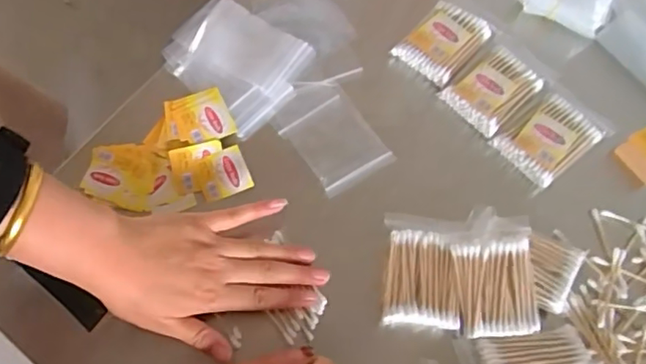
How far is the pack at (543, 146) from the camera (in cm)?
50.0
